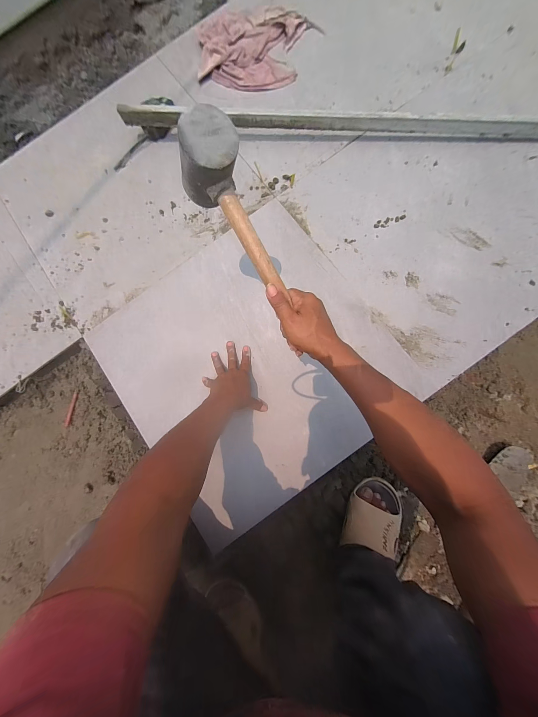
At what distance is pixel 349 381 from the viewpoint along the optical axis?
1.093 ft

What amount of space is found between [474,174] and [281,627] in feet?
3.48

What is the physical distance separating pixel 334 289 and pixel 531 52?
717 mm

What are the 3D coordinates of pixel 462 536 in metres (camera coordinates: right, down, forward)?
(0.188, 0.172, 0.249)

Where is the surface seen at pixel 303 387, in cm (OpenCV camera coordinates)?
(7.9, 6.5, 57.9)

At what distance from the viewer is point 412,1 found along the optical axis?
2.133 feet

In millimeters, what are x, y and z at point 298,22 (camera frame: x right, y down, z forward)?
(77, -870, 664)

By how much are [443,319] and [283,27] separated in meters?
0.86

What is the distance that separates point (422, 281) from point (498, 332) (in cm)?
19.3

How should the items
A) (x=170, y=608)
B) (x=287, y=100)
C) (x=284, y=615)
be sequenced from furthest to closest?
(x=287, y=100) > (x=284, y=615) > (x=170, y=608)

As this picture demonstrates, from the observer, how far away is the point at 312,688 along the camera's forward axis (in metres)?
0.46

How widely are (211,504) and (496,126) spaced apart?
1033 mm

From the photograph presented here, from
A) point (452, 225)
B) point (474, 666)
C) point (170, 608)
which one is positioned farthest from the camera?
point (452, 225)

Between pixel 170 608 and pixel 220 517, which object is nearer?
pixel 170 608

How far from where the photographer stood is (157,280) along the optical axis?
64.4 centimetres

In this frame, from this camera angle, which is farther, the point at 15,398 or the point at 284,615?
the point at 15,398

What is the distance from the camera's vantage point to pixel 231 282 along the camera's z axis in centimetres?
62.1

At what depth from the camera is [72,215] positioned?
69.2 cm

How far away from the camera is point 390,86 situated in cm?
63.8

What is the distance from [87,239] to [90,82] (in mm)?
566

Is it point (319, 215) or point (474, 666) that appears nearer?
point (474, 666)

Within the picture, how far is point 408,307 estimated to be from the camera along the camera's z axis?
0.58m

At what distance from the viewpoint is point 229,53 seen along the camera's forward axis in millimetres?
671
